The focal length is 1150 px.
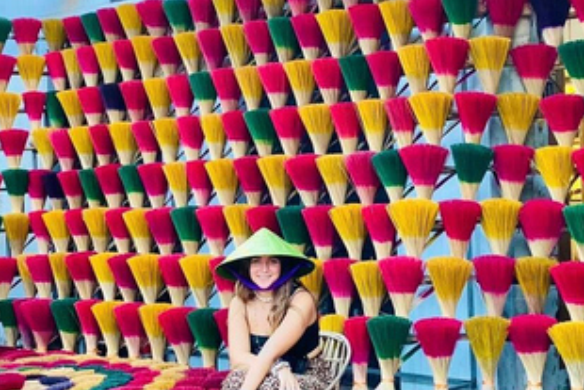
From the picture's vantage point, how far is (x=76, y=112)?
265 inches

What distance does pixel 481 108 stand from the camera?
15.4ft

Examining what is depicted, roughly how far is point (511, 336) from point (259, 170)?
164 cm

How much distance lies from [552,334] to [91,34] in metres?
3.67

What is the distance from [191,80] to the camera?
19.4 feet

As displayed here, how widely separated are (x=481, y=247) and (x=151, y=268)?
1616 millimetres

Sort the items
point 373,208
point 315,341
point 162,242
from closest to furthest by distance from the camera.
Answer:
point 315,341 → point 373,208 → point 162,242

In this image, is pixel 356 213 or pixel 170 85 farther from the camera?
pixel 170 85

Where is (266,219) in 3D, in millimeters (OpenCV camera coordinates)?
(-113, 109, 5297)

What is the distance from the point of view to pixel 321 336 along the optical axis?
420cm

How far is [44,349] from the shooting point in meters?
6.26

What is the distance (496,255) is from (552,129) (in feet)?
1.80

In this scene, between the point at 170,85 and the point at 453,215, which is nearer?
the point at 453,215

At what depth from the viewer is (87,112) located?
6556 millimetres

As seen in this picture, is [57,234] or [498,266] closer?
[498,266]

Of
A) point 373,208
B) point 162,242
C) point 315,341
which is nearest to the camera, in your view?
point 315,341

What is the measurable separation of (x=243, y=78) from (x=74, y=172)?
1.38 meters

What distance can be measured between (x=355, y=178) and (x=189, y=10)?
175 centimetres

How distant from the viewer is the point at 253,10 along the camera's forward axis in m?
5.89

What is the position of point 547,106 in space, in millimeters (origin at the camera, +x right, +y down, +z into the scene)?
(1005, -348, 4482)

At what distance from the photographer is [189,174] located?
5746 mm

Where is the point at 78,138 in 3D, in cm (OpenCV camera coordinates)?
(-119, -32, 654)

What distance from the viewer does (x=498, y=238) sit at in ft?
15.0
